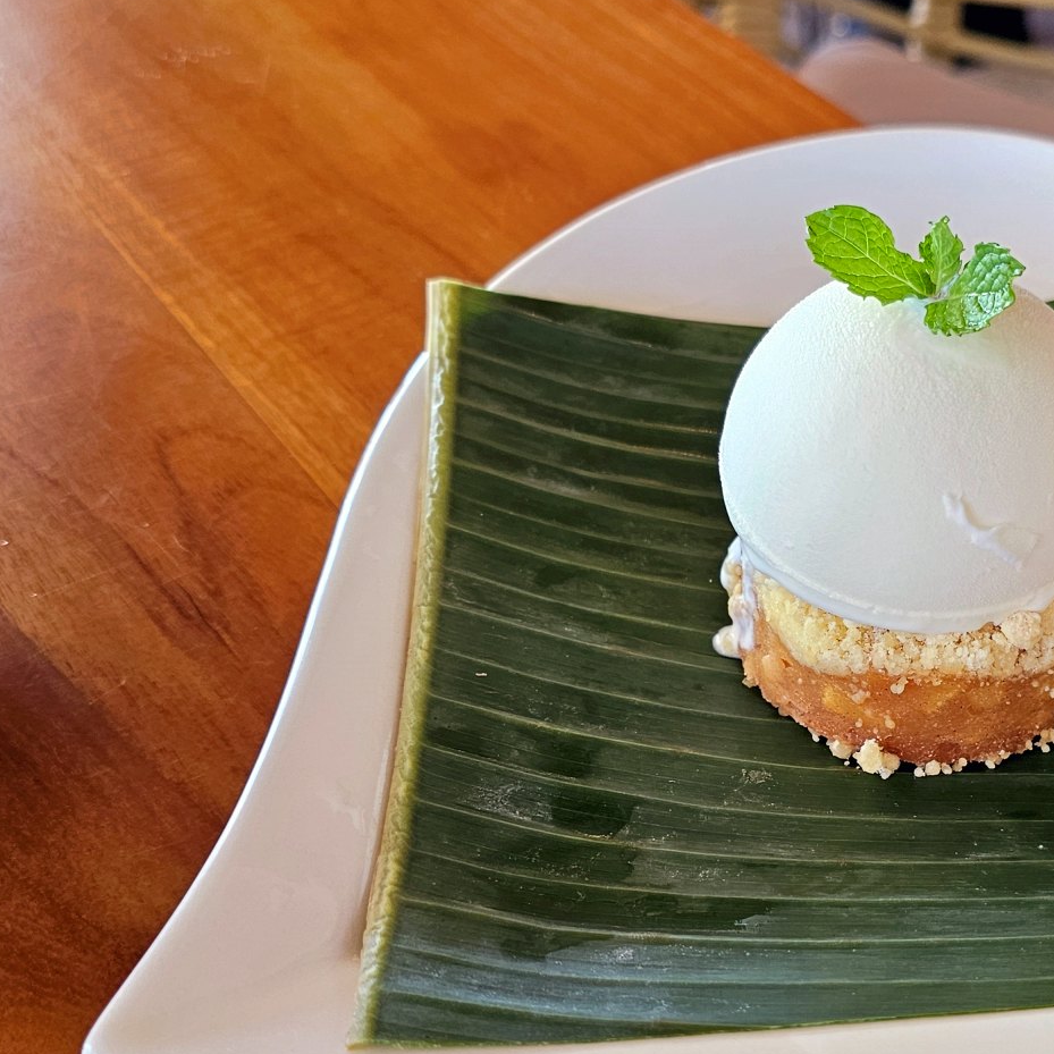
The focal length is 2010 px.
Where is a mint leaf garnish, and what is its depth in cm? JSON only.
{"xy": [912, 275], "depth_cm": 29.4}
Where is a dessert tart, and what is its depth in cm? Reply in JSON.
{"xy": [921, 507], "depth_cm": 29.6}
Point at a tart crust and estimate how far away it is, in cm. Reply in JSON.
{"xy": [937, 673], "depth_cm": 31.3}
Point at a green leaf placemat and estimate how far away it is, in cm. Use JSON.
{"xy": [971, 874], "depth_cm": 30.1}
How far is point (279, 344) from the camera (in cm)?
37.0
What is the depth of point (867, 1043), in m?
0.27
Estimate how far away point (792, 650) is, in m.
0.32
